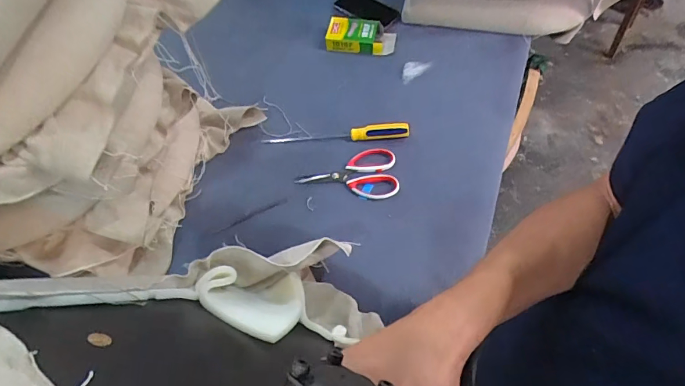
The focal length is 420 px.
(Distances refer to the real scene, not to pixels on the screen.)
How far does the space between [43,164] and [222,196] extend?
346mm

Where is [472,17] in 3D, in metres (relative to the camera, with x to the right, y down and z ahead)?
(0.278, -0.377, 0.895)

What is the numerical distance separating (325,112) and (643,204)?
829 millimetres

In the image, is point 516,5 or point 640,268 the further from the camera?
point 516,5

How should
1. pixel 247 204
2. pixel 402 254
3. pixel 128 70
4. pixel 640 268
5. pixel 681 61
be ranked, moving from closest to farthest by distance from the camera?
pixel 640 268
pixel 128 70
pixel 402 254
pixel 247 204
pixel 681 61

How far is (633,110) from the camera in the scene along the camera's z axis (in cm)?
136.4

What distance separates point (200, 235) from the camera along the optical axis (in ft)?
2.46

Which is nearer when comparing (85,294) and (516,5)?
(85,294)

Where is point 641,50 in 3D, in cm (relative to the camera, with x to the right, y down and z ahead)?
(120.1, -57.1, 167.8)

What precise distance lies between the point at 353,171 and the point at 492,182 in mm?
257

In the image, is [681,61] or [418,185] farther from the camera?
[681,61]

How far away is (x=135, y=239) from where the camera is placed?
0.63 m

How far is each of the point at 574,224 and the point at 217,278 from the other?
432mm

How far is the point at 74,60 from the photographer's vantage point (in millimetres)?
504

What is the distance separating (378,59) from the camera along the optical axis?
35.98 inches

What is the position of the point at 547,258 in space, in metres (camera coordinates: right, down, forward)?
(0.154, 0.049, 0.313)

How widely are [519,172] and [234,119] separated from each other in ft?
3.72

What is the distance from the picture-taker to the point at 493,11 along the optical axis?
87.1cm

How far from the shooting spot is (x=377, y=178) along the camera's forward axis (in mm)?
775

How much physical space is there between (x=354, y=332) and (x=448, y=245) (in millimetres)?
223

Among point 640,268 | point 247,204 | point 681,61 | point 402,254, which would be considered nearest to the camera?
point 640,268

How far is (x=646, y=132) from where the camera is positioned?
337mm

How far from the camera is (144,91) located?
643mm
